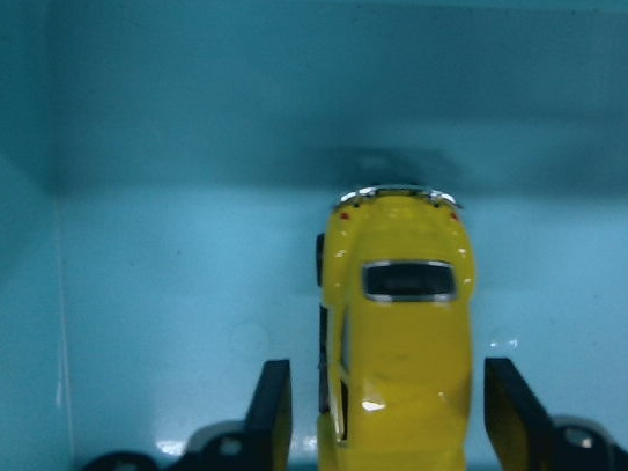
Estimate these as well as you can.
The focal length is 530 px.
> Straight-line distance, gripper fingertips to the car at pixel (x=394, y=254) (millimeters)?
44
